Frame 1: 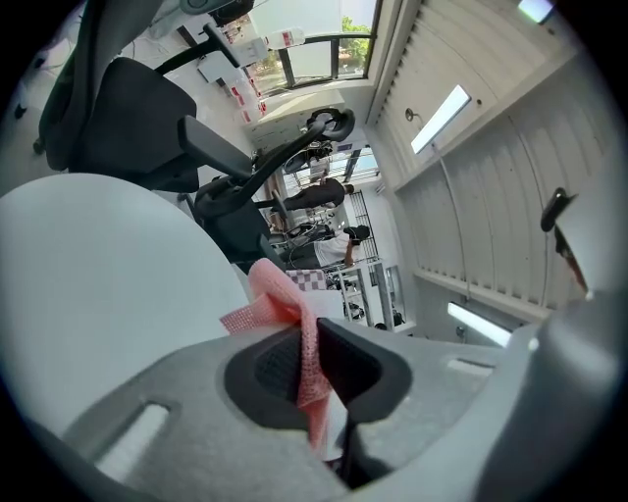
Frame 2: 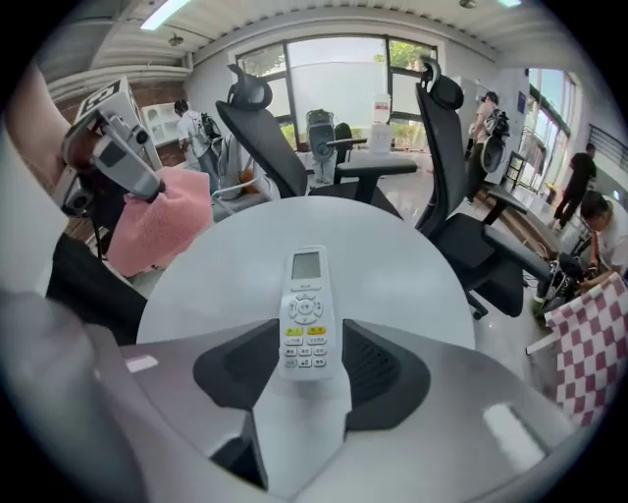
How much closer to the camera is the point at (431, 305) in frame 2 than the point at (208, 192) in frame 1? 44 centimetres
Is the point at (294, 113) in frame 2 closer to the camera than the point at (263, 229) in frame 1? No
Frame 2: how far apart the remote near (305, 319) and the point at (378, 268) Approximately 13 centimetres
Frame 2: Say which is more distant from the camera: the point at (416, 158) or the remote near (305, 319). The point at (416, 158)
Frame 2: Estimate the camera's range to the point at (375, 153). Approximately 219 centimetres
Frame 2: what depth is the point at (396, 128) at Approximately 233 centimetres
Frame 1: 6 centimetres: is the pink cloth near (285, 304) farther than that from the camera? Yes
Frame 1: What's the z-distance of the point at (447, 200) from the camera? Approximately 187 centimetres
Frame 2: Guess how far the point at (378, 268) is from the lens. Approximately 19 centimetres
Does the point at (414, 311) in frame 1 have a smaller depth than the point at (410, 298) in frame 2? No
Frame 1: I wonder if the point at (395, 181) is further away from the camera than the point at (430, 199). Yes
